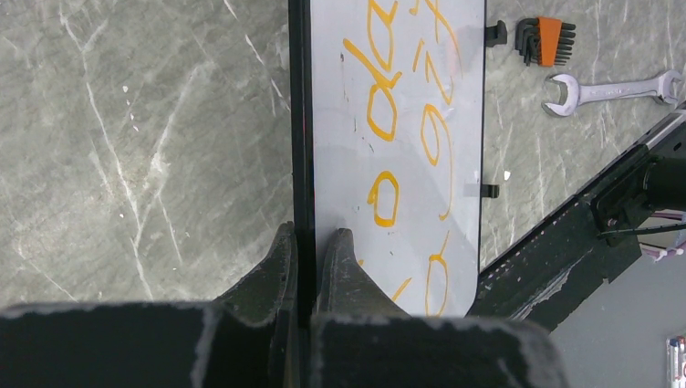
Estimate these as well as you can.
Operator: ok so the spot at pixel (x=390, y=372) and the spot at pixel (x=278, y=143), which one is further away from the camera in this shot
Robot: spot at pixel (x=278, y=143)
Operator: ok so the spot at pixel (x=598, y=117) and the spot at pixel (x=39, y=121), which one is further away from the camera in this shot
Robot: spot at pixel (x=598, y=117)
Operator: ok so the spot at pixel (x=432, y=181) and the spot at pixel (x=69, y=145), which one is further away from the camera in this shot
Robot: spot at pixel (x=69, y=145)
